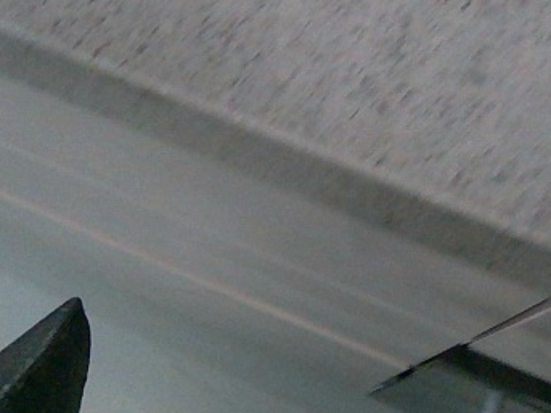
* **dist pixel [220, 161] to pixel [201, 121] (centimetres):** 1.6
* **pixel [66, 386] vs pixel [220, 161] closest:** pixel [66, 386]
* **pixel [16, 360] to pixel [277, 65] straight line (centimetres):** 14.1
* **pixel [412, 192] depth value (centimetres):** 18.8
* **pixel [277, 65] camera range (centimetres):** 20.4
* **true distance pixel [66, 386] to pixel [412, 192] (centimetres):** 12.3
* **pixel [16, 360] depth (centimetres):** 8.3
